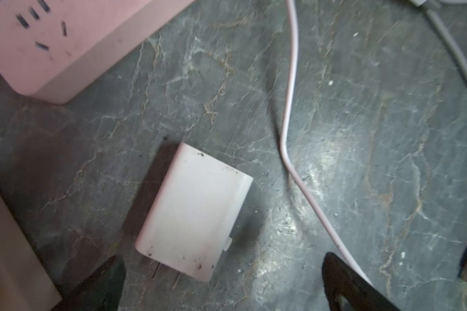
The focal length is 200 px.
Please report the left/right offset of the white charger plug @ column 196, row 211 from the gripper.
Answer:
Left 1.5 centimetres.
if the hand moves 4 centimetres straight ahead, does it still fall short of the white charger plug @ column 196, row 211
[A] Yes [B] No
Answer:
B
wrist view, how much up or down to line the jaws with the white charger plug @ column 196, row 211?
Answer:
Up 1.0 centimetres.
